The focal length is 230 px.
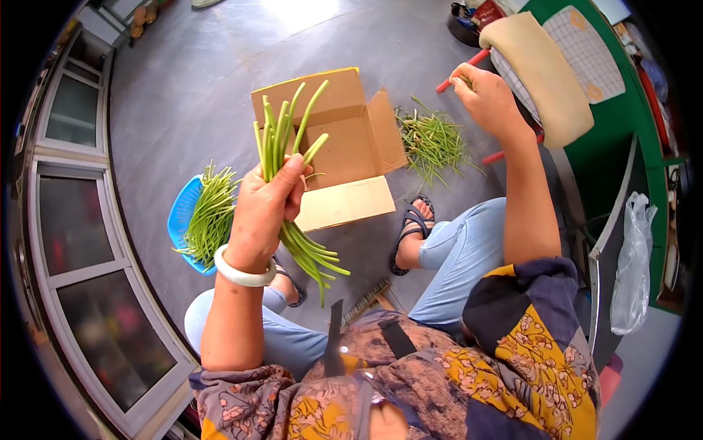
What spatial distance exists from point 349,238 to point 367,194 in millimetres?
189

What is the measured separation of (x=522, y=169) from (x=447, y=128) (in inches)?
22.16

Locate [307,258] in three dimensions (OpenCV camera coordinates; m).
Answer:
(-0.056, 0.058, 0.293)

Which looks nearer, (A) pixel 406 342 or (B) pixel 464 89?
(B) pixel 464 89

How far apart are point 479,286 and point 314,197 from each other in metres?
0.491

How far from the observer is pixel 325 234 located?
2.412 ft

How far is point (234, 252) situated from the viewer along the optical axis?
0.696ft

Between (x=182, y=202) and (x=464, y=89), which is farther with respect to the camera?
(x=182, y=202)

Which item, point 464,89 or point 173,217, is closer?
point 464,89

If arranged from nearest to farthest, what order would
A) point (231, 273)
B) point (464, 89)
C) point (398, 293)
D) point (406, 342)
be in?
point (231, 273), point (464, 89), point (406, 342), point (398, 293)

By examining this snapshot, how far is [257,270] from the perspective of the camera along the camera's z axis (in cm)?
23.5

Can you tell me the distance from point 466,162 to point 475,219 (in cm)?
47.0

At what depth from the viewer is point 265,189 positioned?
218 millimetres

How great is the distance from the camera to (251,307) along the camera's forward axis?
0.230m

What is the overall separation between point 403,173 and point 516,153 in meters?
0.515

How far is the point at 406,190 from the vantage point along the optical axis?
0.729 m

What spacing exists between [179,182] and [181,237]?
228mm

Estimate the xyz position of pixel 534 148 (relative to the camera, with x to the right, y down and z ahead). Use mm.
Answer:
(223, -80, 194)

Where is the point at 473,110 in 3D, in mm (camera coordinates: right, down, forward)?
(157, -133, 232)

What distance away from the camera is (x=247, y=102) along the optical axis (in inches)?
27.65

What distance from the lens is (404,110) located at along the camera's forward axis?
0.706 metres

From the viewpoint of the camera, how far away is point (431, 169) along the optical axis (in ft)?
2.322

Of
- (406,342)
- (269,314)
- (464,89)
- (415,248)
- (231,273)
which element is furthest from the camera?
(415,248)
